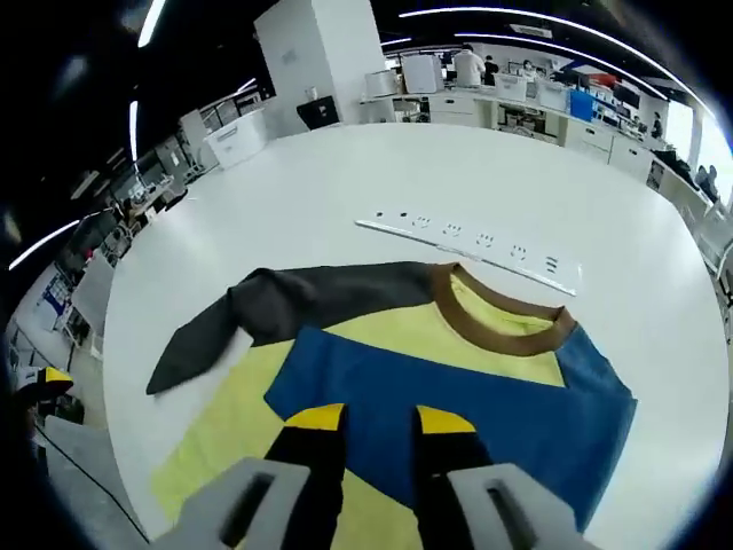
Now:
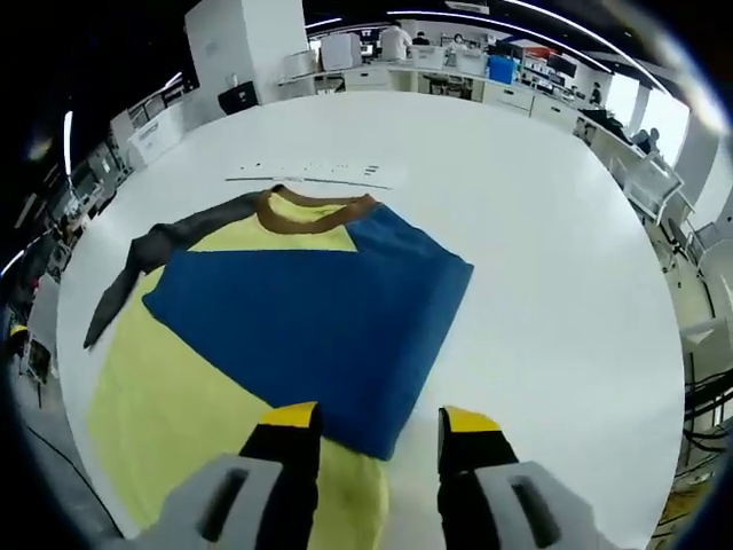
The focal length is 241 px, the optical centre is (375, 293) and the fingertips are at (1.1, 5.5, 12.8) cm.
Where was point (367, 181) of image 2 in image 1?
[550, 280]
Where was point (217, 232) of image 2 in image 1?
[377, 315]
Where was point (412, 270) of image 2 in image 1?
[606, 414]
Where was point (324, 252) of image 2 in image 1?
[539, 386]
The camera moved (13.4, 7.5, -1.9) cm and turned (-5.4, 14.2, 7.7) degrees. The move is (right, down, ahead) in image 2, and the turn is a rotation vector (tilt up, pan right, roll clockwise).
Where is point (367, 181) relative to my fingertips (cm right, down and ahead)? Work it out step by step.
Match in image 1: (550, 280)
Lens distortion: too large to triangulate
Depth ≈ 25.8 cm
Right of the camera ≈ -1.0 cm
Down from the camera ≈ -13.0 cm
From the fingertips = (right, down, depth) − fingertips = (-1.0, -13.0, 25.8) − (1.1, 5.5, 12.8) = (-2.1, -18.5, 13.0) cm
Would closing now pinch that exact spot? no
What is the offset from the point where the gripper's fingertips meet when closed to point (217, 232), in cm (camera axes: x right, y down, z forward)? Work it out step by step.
Match in image 1: (377, 315)
Lens distortion: too large to triangulate
Depth ≈ 23.2 cm
Right of the camera ≈ -18.7 cm
Down from the camera ≈ -7.3 cm
From the fingertips = (right, down, depth) − fingertips = (-18.7, -7.3, 23.2) − (1.1, 5.5, 12.8) = (-19.8, -12.8, 10.4) cm
Would closing now pinch that exact spot? no
